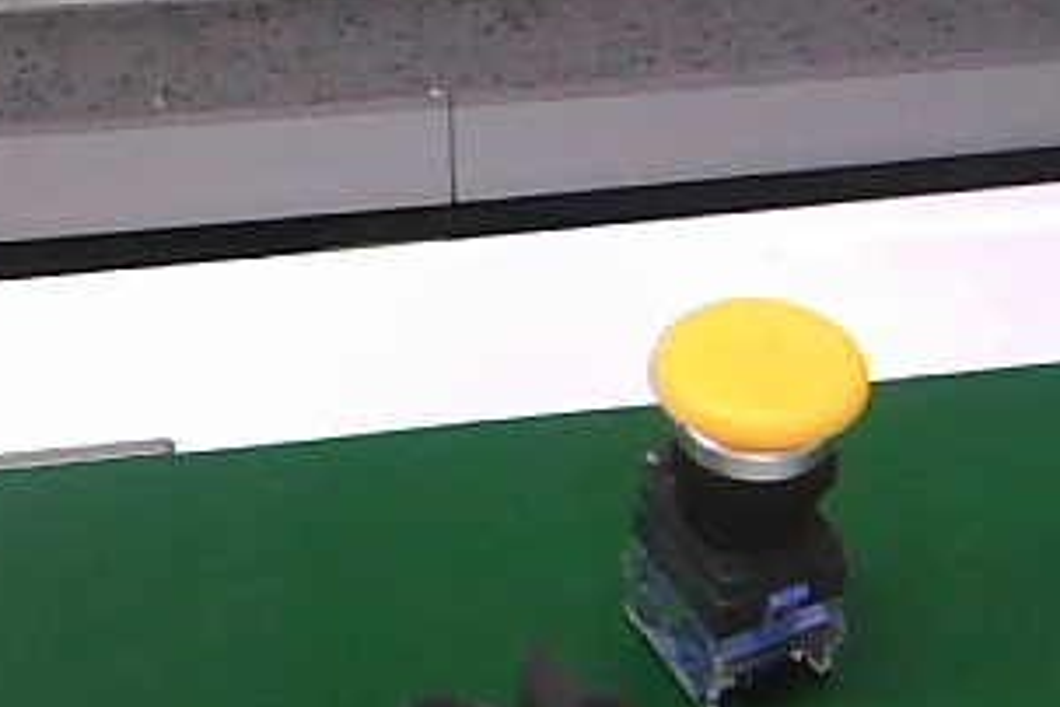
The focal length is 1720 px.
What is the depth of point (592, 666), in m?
0.348
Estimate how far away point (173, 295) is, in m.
0.550
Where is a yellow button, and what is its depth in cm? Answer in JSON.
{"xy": [760, 372], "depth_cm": 30.5}
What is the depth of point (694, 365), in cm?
30.6
